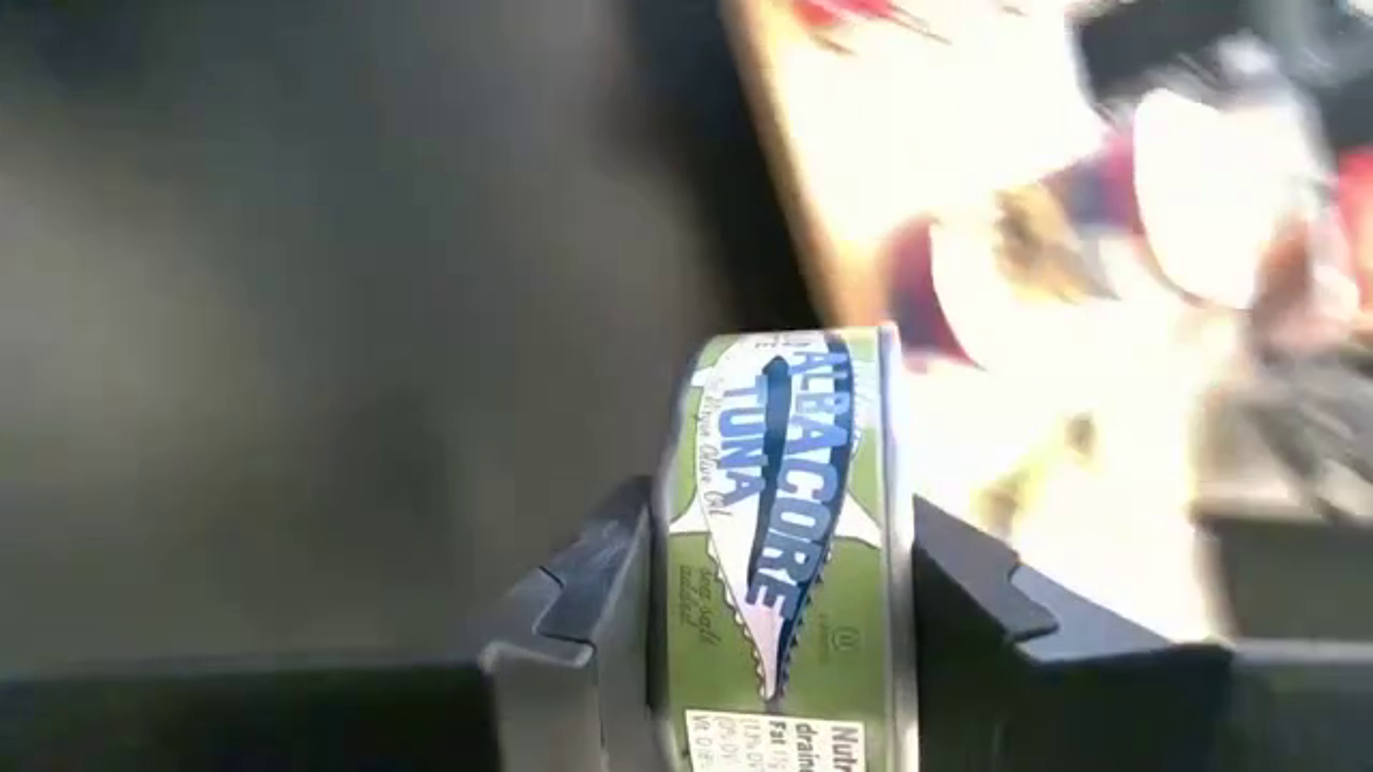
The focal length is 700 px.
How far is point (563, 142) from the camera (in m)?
0.259
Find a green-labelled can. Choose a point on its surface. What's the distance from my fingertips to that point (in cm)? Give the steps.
Where the fingertips would meet: at (767, 507), depth ~ 10.9 cm
Green-labelled can: at (779, 496), depth ~ 8.3 cm
Ahead = object depth - fingertip depth = 8.3 - 10.9 = -2.6 cm
Right of the fingertips ~ -0.1 cm
Down from the fingertips ~ -0.6 cm
Straight-line distance = sqrt(ahead**2 + right**2 + down**2) = sqrt((-2.6)**2 + (-0.1)**2 + (-0.6)**2) = 2.7 cm
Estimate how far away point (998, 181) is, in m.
0.351
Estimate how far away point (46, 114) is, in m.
0.175
